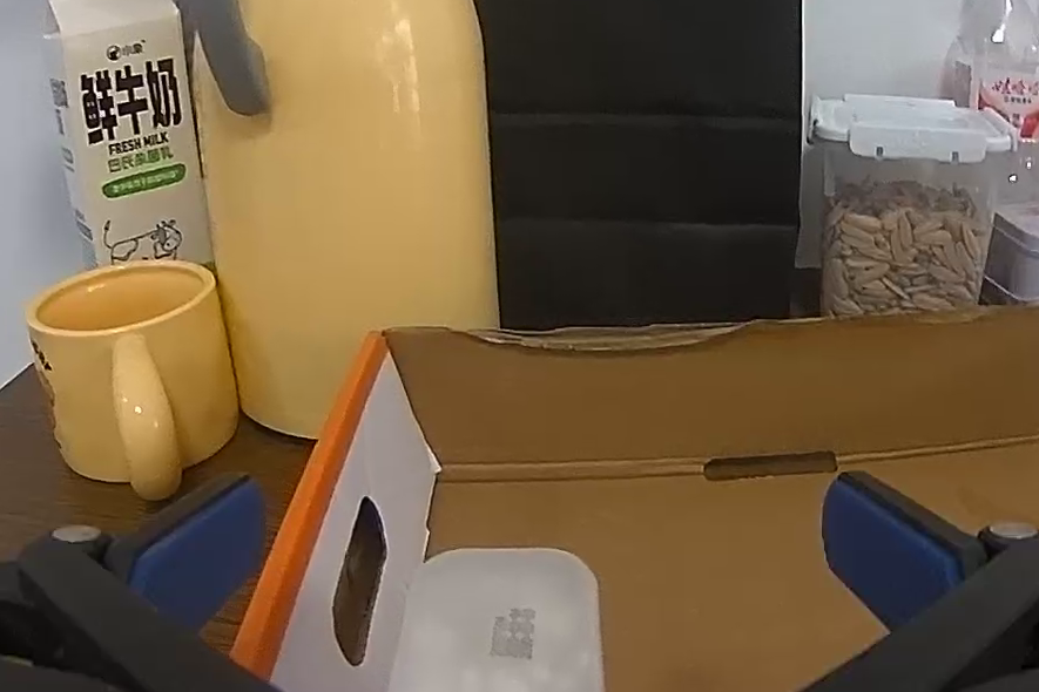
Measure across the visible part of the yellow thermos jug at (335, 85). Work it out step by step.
Actual size ~ 13.2 cm
Edges: (195, 101), (482, 69)
Apparent size = sqrt((482 - 195)**2 + (101 - 69)**2) = 289 px
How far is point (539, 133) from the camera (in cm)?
49.7
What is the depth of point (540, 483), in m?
0.360
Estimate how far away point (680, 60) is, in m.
0.474
